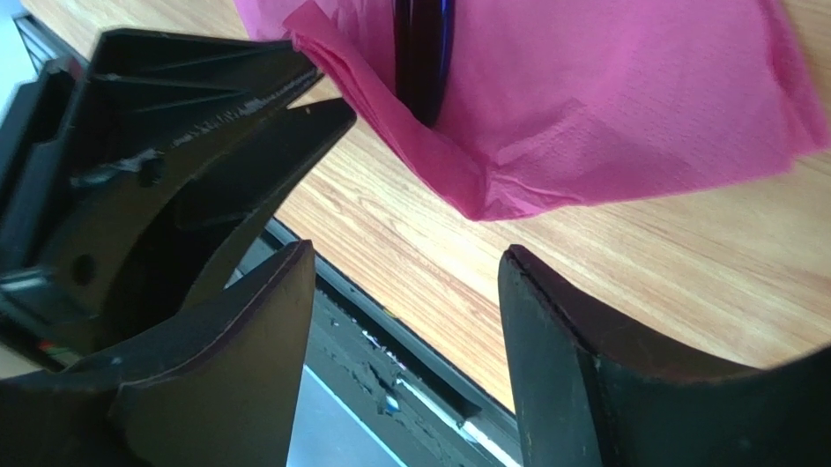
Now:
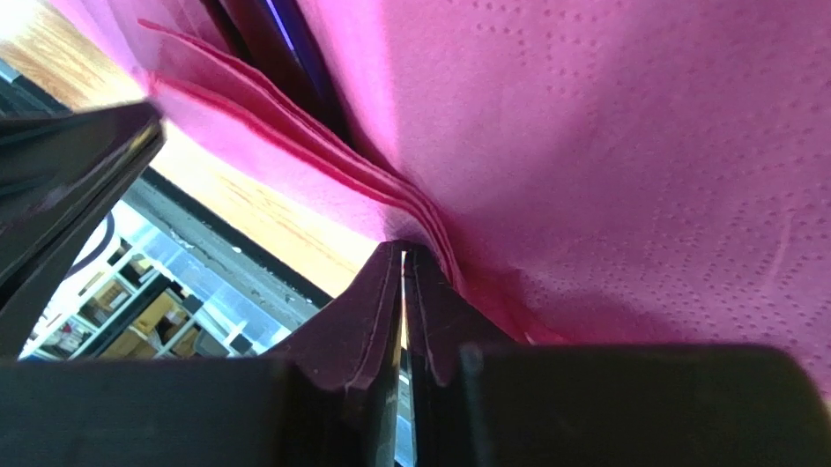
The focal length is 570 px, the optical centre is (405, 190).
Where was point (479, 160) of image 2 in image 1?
[536, 109]
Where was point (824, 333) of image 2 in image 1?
[702, 177]
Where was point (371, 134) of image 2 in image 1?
[471, 106]
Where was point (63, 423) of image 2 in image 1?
on the gripper
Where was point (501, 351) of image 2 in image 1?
on the gripper
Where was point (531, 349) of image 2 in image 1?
on the gripper
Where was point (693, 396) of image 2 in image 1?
on the gripper
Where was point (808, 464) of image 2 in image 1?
on the gripper
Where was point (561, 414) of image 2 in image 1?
on the gripper
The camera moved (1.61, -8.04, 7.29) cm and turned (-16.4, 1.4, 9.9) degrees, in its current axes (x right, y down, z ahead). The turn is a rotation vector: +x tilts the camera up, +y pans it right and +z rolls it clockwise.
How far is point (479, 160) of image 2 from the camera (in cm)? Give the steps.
Match in image 1: (536, 109)
Lens distortion: small
Without the rotation = (536, 109) rotated by (16.4, -1.4, -9.9) degrees = (501, -91)
Disparity in y = -91 − 160 = -251 px
Pixels from centre = -91 − 190 = -281 px
Depth = (focal length × move down − pixels from centre × move ahead) ÷ disparity = (570 × (-8.04) − (-281) × 7.29) ÷ (-251) = (-4582.8 − (-2048.49)) ÷ (-251) = -2534.31 ÷ (-251) = 10.1 cm
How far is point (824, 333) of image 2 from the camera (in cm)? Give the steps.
Match in image 1: (702, 177)
Lens distortion: small
Without the rotation = (702, 177) rotated by (16.4, -1.4, -9.9) degrees = (681, -44)
Disparity in y = -44 − 333 = -377 px
Pixels from centre = -44 − 190 = -234 px
Depth = (focal length × move down − pixels from centre × move ahead) ÷ disparity = (570 × (-8.04) − (-234) × 7.29) ÷ (-377) = (-4582.8 − (-1705.86)) ÷ (-377) = -2876.94 ÷ (-377) = 7.6 cm
